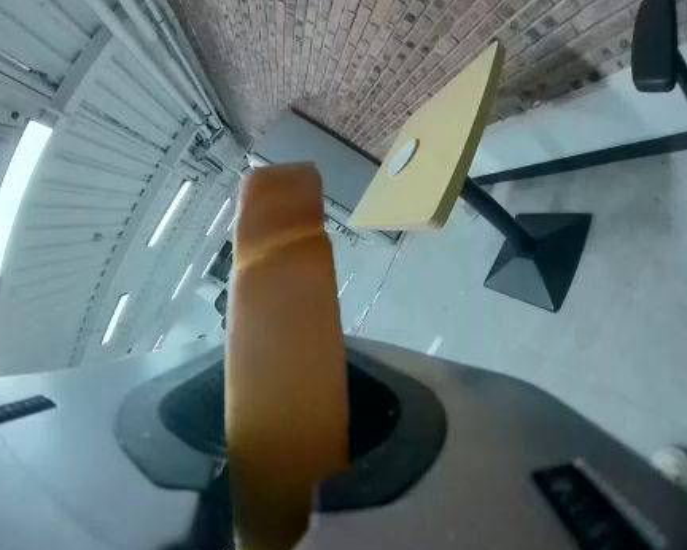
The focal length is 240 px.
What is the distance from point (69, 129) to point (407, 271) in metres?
3.15

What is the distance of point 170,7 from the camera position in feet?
2.49

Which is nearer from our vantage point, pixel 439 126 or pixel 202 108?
pixel 439 126

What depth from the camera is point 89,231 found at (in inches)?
75.80

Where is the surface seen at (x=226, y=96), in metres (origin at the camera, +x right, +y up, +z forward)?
(-1.341, 2.157, 2.141)

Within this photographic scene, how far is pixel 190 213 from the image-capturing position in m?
4.45

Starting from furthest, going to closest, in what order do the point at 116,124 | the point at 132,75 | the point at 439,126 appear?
the point at 116,124 > the point at 132,75 > the point at 439,126

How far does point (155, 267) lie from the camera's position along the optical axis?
14.348ft

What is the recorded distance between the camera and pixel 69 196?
1326mm

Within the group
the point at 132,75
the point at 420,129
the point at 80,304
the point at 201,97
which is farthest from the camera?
the point at 80,304

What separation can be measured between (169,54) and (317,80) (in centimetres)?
135.4

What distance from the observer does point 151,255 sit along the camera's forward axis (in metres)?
3.76

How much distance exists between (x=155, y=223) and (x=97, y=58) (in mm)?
3019

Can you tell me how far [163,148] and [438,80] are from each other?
3.51 m

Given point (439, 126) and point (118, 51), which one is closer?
point (439, 126)

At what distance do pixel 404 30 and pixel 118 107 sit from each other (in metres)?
2.61

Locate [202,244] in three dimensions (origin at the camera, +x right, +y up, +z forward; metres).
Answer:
(-3.252, 0.630, 4.928)

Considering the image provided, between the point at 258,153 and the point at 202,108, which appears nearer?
the point at 258,153

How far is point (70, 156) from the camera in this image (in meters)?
1.10

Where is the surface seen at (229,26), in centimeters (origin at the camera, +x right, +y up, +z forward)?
(-66.5, 164.1, 93.1)

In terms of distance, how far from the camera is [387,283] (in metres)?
2.12

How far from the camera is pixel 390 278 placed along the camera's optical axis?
2.12m

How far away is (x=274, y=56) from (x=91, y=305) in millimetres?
4660
